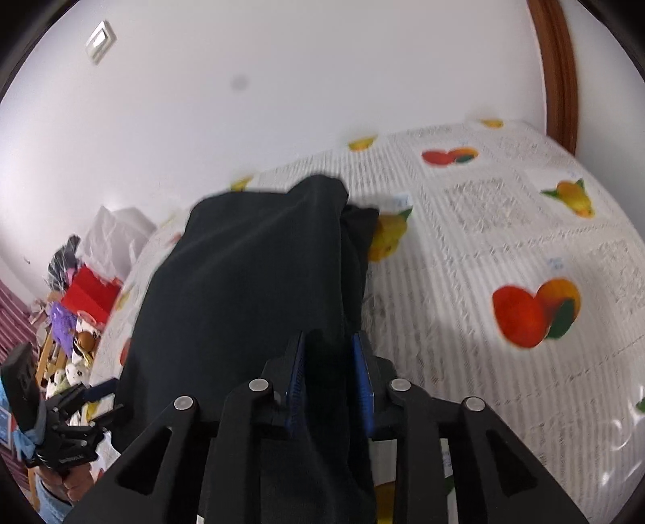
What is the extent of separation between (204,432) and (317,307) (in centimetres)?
8.5

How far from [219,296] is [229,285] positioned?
1.1cm

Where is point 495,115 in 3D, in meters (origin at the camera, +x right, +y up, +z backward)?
(0.317, 0.293, -0.318)

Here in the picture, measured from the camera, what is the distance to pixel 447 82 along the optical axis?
0.974 ft

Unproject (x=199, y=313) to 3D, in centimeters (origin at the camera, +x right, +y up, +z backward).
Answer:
(-9.2, -3.1, -16.0)

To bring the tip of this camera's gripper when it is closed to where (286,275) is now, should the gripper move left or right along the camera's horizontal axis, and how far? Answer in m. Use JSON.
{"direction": "left", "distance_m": 0.026}

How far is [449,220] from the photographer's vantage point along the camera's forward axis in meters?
0.215

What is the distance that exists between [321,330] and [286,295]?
1.32 inches

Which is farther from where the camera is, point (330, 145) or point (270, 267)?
point (330, 145)

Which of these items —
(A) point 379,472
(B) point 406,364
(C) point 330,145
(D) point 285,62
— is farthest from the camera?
(C) point 330,145

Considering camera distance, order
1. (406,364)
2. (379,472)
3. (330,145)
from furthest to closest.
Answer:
(330,145) → (406,364) → (379,472)

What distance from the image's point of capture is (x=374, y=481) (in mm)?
106

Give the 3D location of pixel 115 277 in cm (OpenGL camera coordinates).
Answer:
(-61.7, -2.1, -52.7)

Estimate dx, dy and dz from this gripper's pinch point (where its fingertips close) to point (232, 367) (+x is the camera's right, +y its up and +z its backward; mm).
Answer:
(-57, -21, -4)

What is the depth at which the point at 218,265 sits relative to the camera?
0.578 feet

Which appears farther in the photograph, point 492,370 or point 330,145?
point 330,145

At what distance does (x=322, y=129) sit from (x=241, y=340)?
0.397 m

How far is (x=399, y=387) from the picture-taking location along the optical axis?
74 mm

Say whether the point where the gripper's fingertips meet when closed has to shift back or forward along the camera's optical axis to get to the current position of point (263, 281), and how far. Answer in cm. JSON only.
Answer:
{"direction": "forward", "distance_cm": 2.6}

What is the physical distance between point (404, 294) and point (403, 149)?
256 mm

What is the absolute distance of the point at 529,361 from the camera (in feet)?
0.377

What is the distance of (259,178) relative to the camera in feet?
1.468

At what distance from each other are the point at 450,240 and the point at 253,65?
415 millimetres

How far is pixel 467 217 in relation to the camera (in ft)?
0.686

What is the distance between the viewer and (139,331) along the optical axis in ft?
0.601

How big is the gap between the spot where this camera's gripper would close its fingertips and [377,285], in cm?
8.5

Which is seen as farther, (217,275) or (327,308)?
(217,275)
